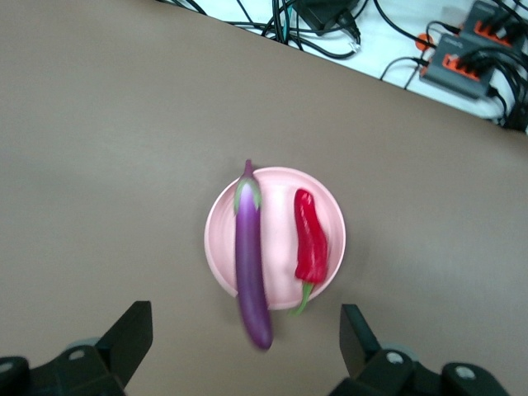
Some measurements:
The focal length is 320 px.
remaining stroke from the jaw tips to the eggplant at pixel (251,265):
25.3 centimeters
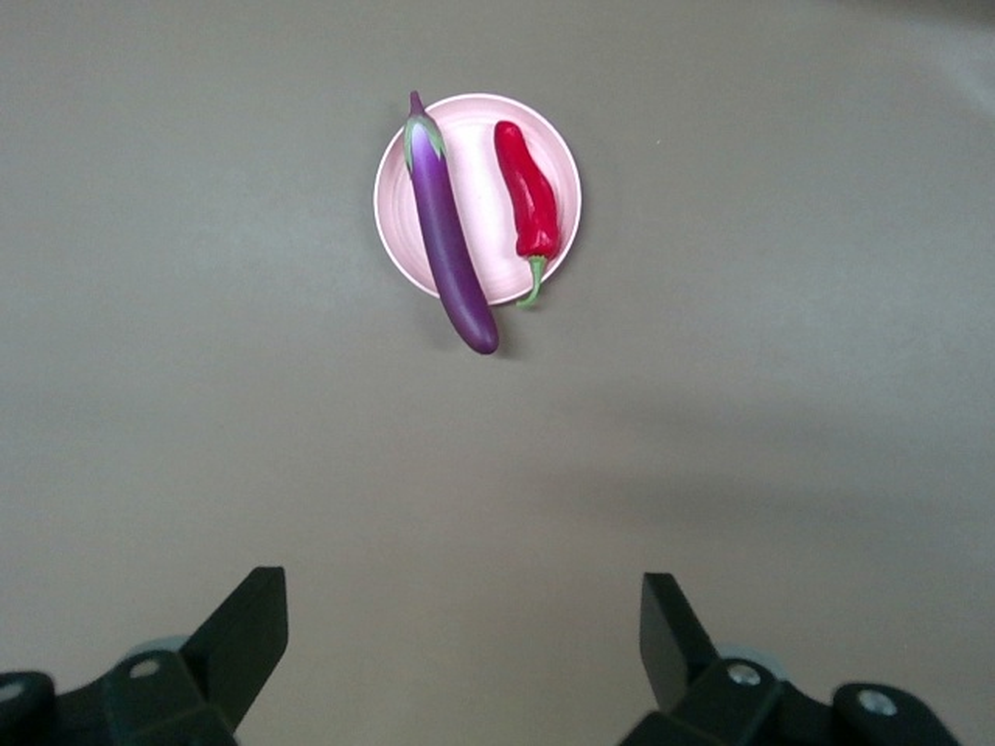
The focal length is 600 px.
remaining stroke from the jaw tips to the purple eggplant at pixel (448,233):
40.0 centimeters
